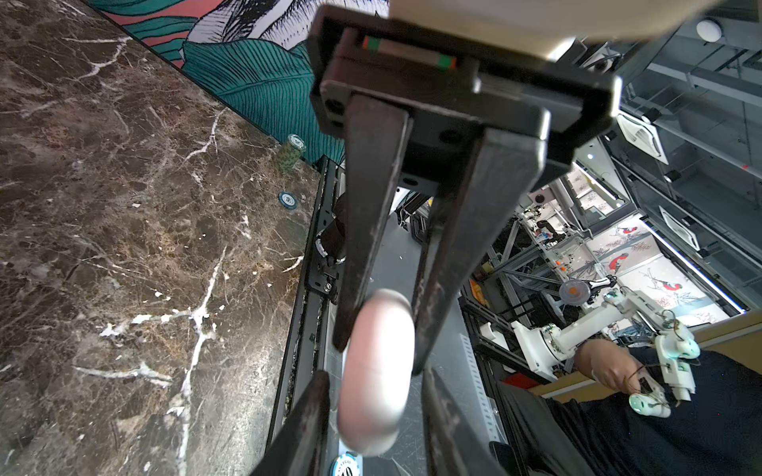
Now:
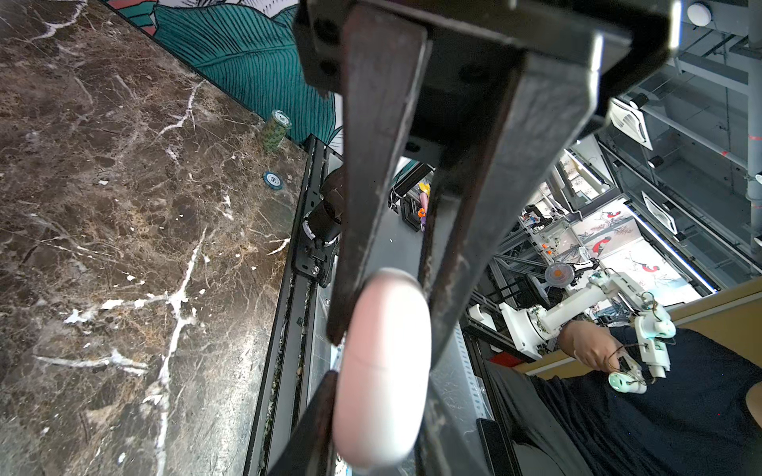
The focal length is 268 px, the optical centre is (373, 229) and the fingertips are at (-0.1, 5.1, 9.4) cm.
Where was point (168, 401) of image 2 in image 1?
[190, 413]
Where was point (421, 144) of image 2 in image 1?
[418, 180]
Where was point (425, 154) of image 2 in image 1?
[423, 187]
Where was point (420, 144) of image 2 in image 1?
[417, 180]
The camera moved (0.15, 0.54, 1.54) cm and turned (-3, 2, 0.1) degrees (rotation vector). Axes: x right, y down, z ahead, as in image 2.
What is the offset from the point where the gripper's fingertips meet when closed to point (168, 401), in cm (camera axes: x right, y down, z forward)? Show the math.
Same point in image 1: (190, 413)
Lens distortion: small, but non-square pixels can throw off triangulation
Estimated depth ≈ 24.6 cm
Right of the camera ≈ -18.8 cm
Down from the camera ≈ 14.8 cm
From the fingertips = (right, down, depth) − fingertips = (-18.8, 14.8, 24.6) − (-0.1, 5.1, 9.4) = (-18.7, 9.7, 15.2) cm
Between the fingers? no
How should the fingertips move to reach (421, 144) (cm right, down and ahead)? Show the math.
Same point in image 1: (418, 180)
Lens distortion: small, but non-square pixels can throw off triangulation
Estimated depth ≈ 10.9 cm
Right of the camera ≈ 2.0 cm
Down from the camera ≈ -3.3 cm
From the fingertips = (right, down, depth) − fingertips = (2.0, -3.3, 10.9) − (-0.1, 5.1, 9.4) = (2.1, -8.4, 1.5) cm
Between the fingers? no
